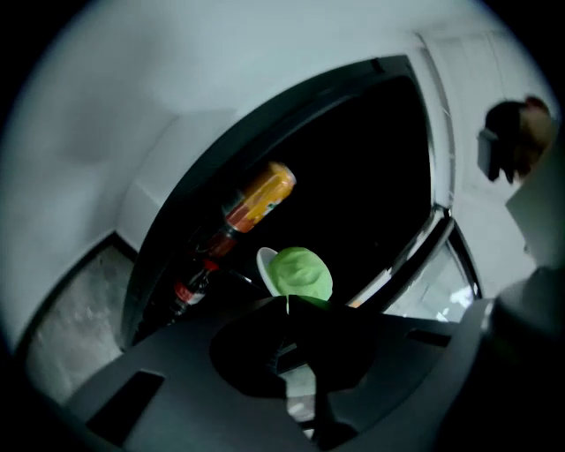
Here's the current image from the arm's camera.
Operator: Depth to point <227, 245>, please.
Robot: Estimated at 7.7 inches.
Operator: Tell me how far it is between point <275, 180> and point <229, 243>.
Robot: I get 4.5 inches.
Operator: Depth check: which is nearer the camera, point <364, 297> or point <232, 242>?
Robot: The nearer one is point <232, 242>.
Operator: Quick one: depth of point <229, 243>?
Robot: Roughly 7.6 inches from the viewpoint.
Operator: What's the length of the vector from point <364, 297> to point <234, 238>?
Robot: The distance is about 11.9 inches.
